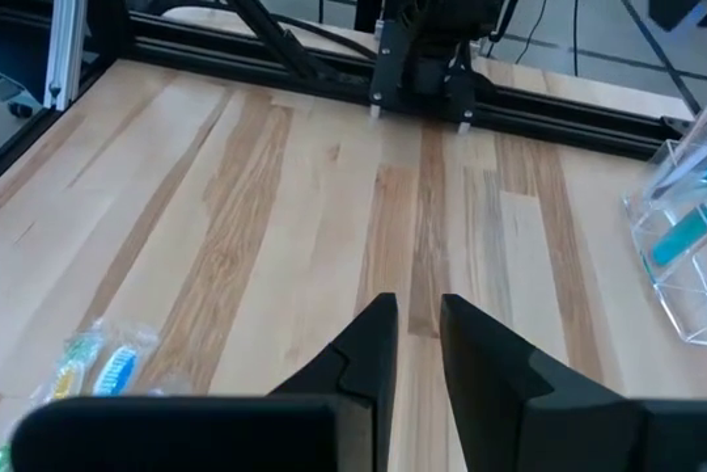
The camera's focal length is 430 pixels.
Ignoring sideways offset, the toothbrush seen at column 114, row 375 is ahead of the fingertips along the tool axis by 4.1 in.
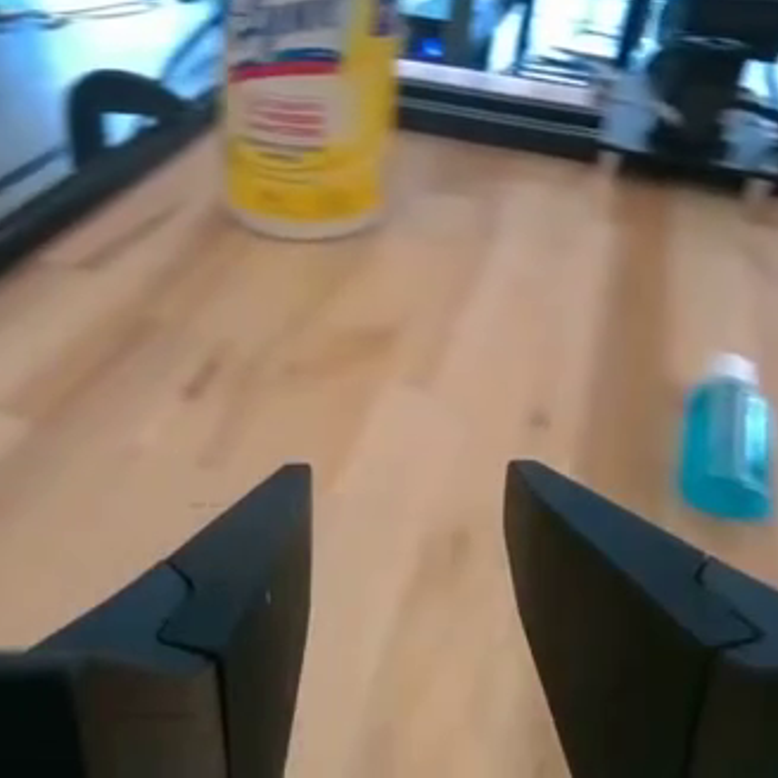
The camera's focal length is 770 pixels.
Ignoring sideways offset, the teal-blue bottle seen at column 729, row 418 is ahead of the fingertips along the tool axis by 8.1 in.
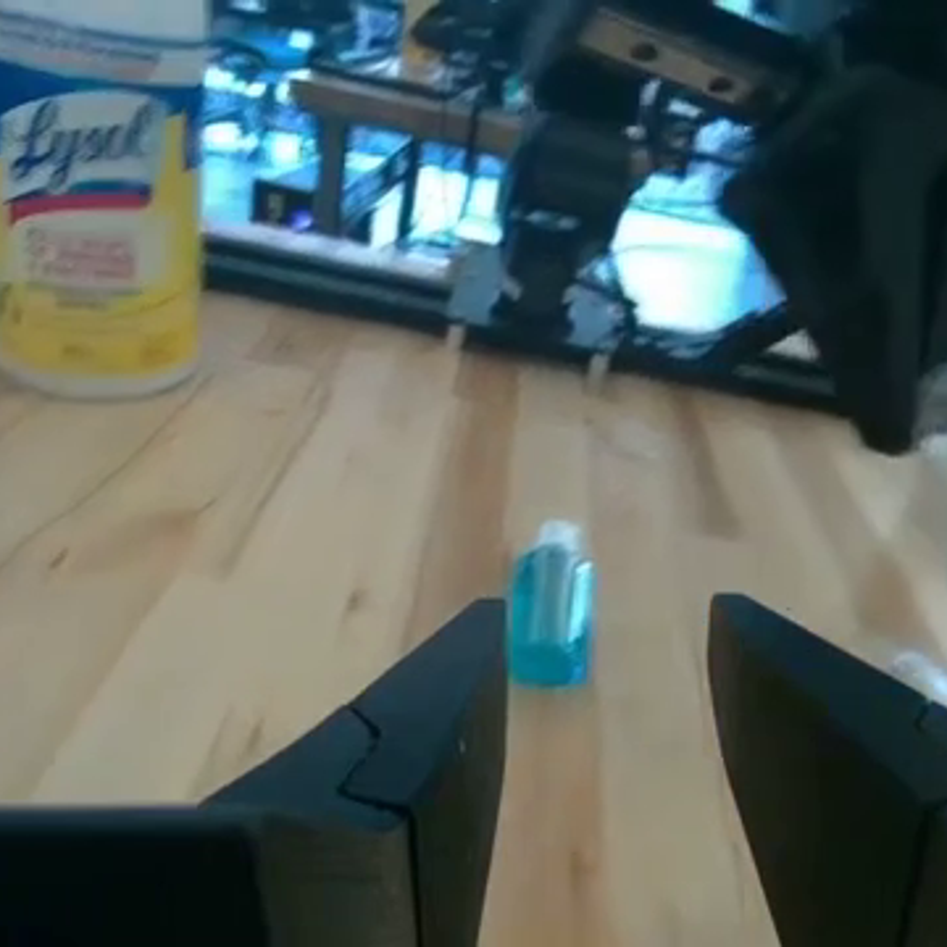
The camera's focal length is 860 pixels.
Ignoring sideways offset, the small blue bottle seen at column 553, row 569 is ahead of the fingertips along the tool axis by 9.4 in.
